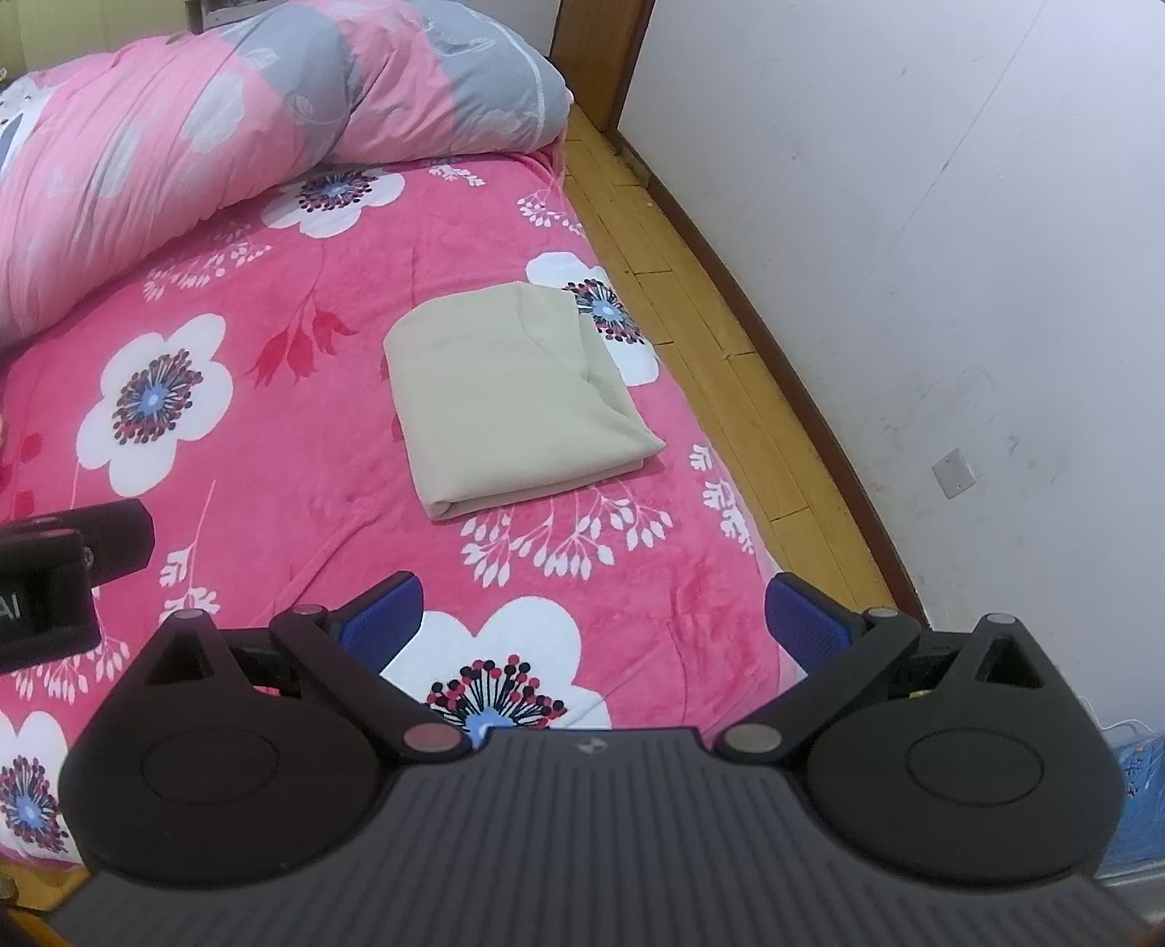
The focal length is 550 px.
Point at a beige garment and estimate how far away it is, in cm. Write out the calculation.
Location: (511, 399)
Endpoints: (400, 419), (616, 366)
Size in the image = √((616 − 400)² + (419 − 366)²) = 222 px
Real size ≈ 21.0 cm
Depth = focal length × real size ÷ size in the image = 550 × 21.0 ÷ 222 = 52.0 cm
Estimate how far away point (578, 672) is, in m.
0.428
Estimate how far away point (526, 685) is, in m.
0.414
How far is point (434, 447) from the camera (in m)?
0.462
